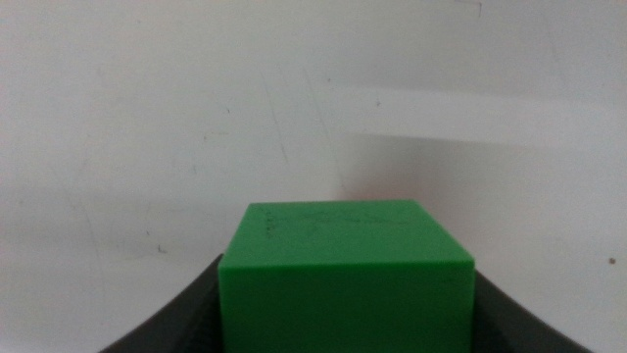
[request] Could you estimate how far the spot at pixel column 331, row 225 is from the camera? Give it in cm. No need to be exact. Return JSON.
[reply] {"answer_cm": 14}
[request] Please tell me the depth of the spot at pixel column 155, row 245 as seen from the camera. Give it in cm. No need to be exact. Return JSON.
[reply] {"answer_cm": 25}
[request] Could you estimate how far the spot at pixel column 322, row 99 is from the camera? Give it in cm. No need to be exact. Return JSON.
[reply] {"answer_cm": 23}
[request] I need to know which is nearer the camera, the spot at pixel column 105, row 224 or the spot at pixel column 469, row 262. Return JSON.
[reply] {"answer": "spot at pixel column 469, row 262"}
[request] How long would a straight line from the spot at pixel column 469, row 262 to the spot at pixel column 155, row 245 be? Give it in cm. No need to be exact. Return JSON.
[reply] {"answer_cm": 19}
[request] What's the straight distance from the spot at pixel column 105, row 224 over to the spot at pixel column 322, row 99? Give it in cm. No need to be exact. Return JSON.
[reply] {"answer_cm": 14}
